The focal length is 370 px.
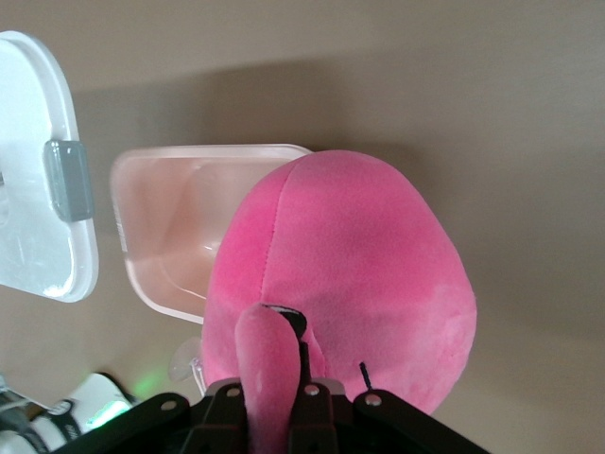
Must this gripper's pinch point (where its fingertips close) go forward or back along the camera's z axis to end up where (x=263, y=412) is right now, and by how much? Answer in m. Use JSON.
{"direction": "back", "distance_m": 0.060}

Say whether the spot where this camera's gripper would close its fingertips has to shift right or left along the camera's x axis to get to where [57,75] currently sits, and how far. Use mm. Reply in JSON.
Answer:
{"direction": "left", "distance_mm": 261}

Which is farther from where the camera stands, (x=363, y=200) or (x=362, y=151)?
(x=362, y=151)

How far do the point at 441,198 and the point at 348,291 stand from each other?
12.55 inches

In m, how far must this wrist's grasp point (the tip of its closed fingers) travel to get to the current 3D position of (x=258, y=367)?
0.05

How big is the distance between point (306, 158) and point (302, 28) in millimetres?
298

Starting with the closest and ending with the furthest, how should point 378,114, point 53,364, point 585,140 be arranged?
point 585,140
point 378,114
point 53,364

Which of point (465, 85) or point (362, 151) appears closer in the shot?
point (465, 85)

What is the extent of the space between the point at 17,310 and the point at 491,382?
120.8 centimetres

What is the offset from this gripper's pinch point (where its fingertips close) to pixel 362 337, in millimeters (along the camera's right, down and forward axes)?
(38, -9, 6)

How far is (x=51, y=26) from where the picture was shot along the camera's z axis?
0.65 metres

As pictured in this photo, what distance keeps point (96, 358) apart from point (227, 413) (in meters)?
1.00

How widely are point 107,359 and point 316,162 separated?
0.91 metres

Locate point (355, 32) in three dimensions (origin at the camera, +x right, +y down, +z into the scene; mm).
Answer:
(61, -234, 434)

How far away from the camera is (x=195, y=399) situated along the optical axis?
0.79 metres

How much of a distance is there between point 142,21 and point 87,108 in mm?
211

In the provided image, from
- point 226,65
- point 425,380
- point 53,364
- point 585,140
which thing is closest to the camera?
point 425,380

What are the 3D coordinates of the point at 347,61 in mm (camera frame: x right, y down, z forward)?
(52, -205, 447)

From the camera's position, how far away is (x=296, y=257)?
179 millimetres

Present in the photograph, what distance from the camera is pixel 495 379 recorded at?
0.49 m

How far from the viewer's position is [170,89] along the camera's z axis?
1.870 feet

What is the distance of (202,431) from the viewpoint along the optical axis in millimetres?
92

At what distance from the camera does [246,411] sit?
108 mm

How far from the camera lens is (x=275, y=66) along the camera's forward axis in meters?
0.49

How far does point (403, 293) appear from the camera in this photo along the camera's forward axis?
0.594ft

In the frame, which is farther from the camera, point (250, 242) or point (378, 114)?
point (378, 114)

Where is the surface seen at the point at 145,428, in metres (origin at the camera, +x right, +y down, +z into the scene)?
(-0.044, 0.055, 0.099)
